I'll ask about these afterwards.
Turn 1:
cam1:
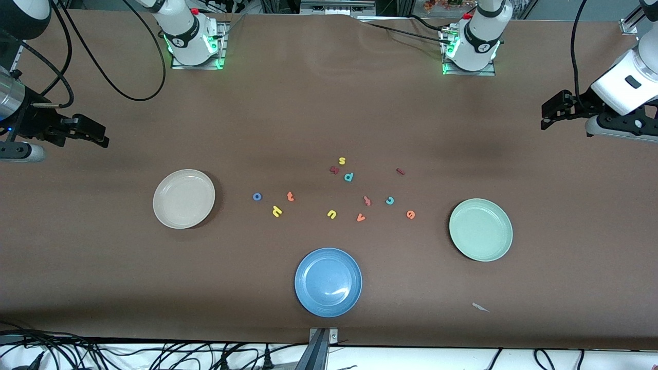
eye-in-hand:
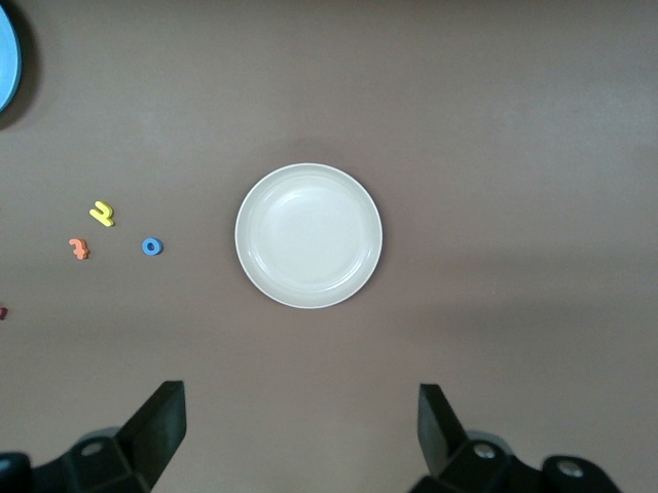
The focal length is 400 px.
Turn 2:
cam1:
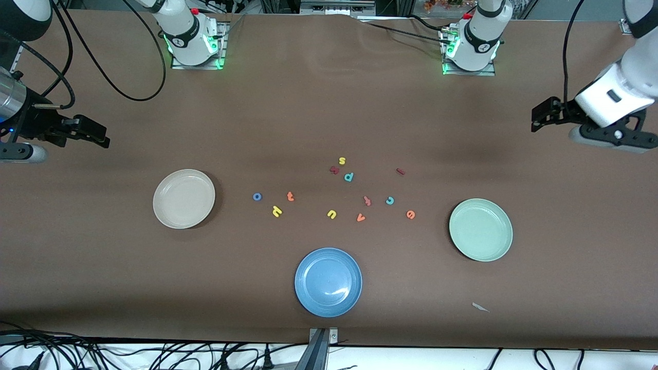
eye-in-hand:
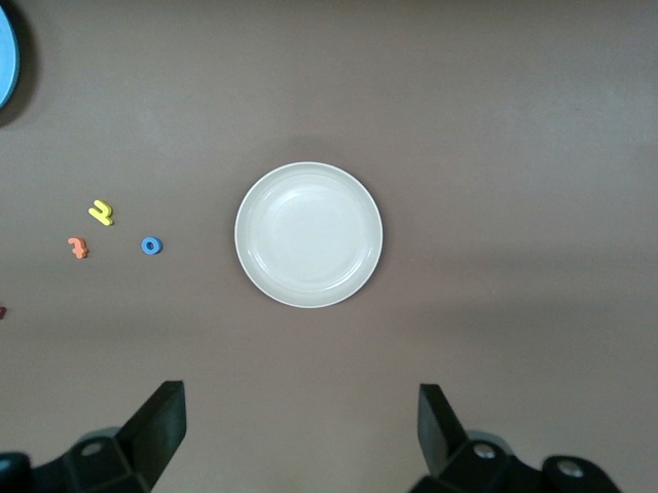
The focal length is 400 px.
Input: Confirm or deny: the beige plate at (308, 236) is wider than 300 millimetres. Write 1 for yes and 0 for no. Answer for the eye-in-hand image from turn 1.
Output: 0
